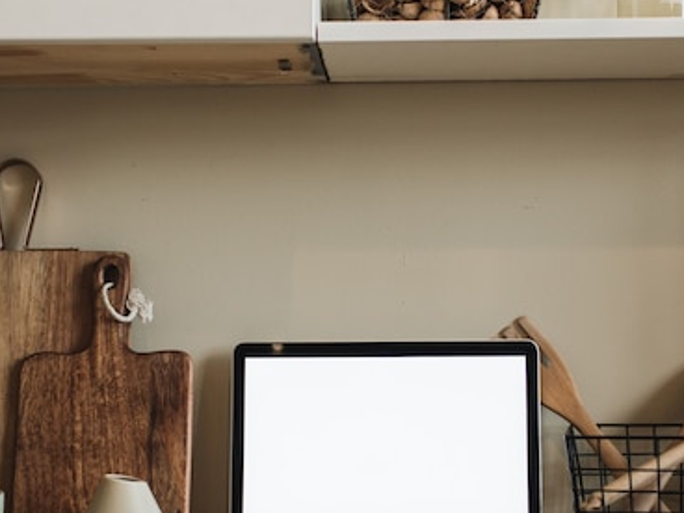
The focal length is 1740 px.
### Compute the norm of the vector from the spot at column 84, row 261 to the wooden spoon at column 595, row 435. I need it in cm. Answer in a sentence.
The distance from the spot at column 84, row 261 to the wooden spoon at column 595, row 435 is 55cm.

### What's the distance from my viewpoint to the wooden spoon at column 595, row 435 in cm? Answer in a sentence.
The range from the camera to the wooden spoon at column 595, row 435 is 175cm.

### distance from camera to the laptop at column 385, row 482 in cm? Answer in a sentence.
The photo places the laptop at column 385, row 482 at a depth of 172cm.

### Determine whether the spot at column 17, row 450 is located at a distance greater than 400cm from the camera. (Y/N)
N

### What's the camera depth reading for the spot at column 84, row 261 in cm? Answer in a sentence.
Along the camera's viewing axis, the spot at column 84, row 261 is 177cm out.

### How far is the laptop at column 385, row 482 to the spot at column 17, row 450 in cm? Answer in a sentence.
In the real scene, the laptop at column 385, row 482 and the spot at column 17, row 450 are separated by 37cm, point to point.

